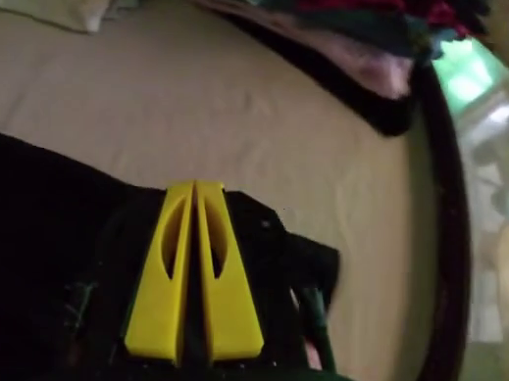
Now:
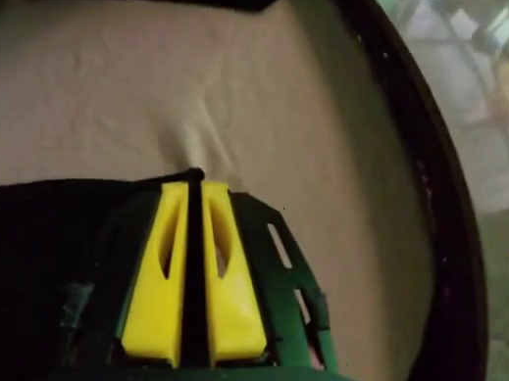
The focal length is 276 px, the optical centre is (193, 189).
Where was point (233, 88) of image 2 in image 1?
[359, 191]
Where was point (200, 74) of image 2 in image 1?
[341, 169]
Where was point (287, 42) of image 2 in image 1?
[397, 171]
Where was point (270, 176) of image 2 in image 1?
[364, 266]
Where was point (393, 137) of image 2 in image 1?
[434, 266]
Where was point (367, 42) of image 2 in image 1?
[442, 194]
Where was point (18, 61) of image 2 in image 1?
[182, 62]
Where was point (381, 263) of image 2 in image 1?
[402, 346]
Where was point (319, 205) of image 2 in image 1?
[384, 296]
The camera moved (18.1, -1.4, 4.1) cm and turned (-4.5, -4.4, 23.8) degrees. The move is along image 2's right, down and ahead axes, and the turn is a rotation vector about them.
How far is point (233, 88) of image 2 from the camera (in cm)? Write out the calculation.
Match in image 1: (359, 191)
Lens distortion: too large to triangulate
Depth by eye ~ 26.7 cm
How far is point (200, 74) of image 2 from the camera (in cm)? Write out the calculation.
Match in image 1: (341, 169)
Lens distortion: too large to triangulate
Depth by eye ~ 27.5 cm
